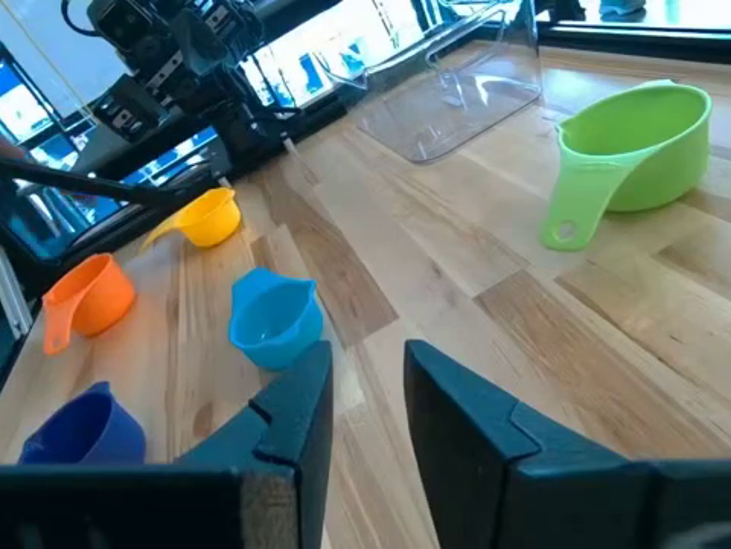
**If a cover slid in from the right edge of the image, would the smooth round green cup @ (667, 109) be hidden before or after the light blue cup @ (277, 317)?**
before

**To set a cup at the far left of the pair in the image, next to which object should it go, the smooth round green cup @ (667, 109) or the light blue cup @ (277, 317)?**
the light blue cup

